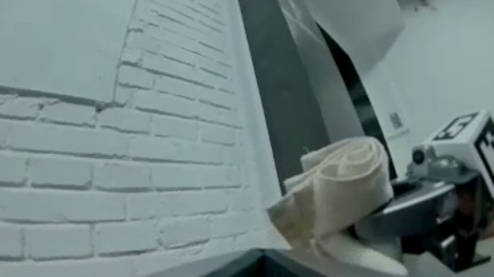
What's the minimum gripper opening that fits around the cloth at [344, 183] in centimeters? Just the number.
6.5
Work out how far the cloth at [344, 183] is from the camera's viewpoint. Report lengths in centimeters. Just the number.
13.4
